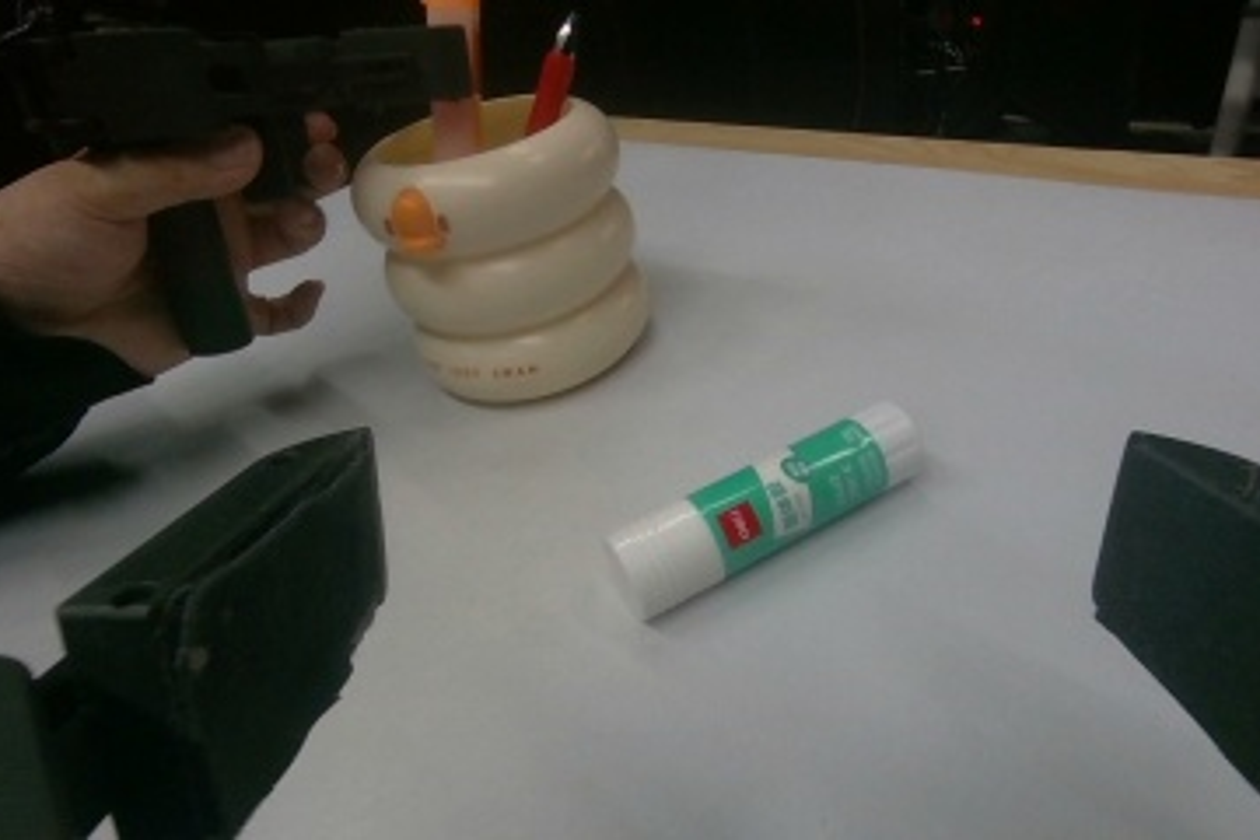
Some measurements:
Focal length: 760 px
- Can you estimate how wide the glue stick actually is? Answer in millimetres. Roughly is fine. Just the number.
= 25
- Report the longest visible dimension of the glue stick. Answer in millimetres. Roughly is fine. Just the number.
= 96
